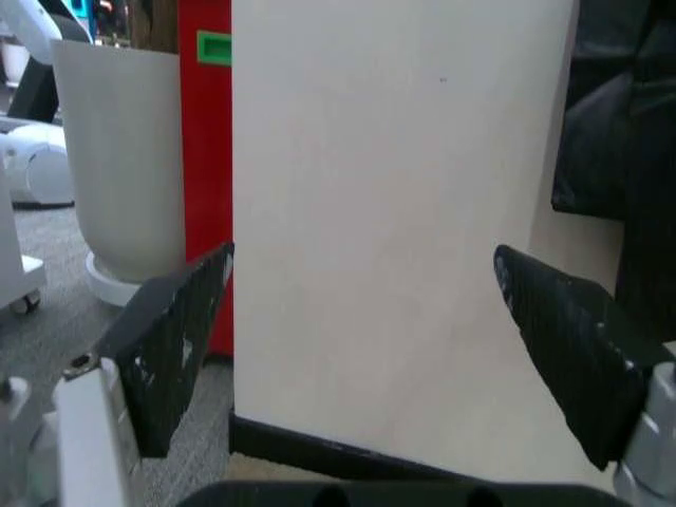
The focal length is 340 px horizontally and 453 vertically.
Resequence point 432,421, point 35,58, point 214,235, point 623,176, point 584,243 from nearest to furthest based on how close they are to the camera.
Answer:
point 623,176 → point 584,243 → point 432,421 → point 214,235 → point 35,58

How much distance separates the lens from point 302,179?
1.567 feet

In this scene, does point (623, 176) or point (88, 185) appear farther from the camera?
point (88, 185)

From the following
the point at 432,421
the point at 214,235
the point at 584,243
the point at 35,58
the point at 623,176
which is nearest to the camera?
the point at 623,176

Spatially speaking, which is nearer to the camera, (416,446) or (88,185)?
(416,446)

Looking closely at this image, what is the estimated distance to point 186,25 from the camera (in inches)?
23.85

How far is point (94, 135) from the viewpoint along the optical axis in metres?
0.732

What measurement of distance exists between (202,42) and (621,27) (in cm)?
59.6

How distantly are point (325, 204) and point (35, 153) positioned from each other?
1.669 meters

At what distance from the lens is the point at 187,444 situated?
2.122 ft

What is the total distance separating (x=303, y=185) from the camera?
479mm

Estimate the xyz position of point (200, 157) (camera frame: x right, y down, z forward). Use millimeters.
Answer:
(-268, -144, 665)

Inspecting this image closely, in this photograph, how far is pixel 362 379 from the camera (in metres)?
0.533

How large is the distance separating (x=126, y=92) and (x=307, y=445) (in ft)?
2.135

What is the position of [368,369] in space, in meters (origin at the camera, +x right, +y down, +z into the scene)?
(0.048, 0.130, 0.526)

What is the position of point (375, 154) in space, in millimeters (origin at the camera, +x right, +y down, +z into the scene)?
(50, -100, 450)

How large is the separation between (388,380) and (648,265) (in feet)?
1.071

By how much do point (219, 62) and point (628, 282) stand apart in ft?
2.083

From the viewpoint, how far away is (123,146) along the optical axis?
2.428 feet

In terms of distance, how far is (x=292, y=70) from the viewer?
17.59 inches

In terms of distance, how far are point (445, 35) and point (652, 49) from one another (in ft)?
0.633

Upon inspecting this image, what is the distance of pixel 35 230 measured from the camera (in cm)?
136.1

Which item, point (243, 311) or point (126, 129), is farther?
point (126, 129)
